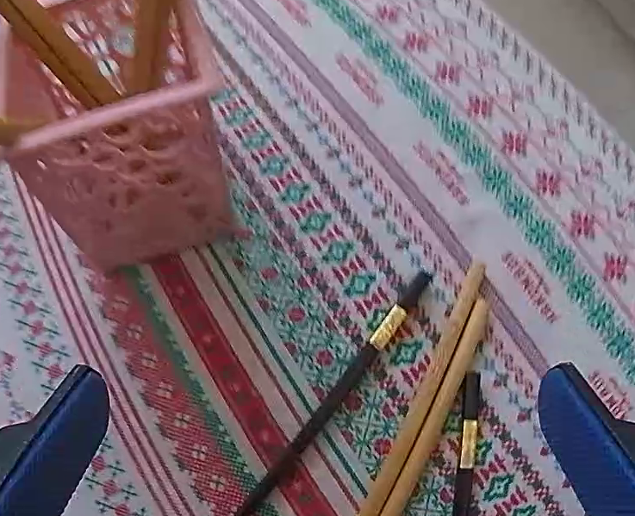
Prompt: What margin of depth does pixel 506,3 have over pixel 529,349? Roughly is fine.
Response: Around 47 centimetres.

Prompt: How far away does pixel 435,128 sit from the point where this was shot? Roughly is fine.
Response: Around 27 centimetres.

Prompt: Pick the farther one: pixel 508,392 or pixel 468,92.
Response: Pixel 468,92.

